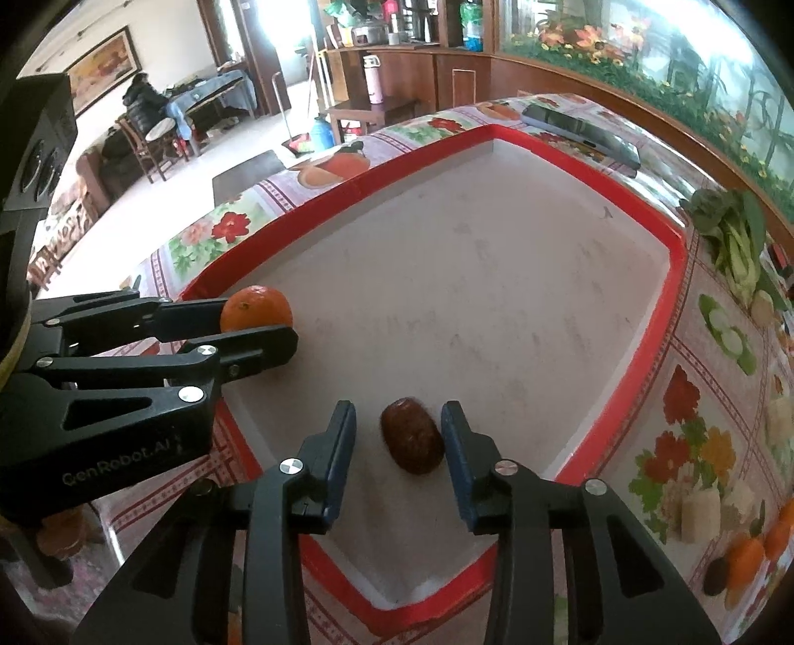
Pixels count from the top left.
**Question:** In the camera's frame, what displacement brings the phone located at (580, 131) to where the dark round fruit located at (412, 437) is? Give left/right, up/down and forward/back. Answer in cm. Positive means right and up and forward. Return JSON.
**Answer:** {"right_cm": -22.9, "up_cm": -29.3, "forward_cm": -16.1}

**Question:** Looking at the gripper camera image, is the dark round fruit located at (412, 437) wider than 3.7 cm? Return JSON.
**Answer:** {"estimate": false}

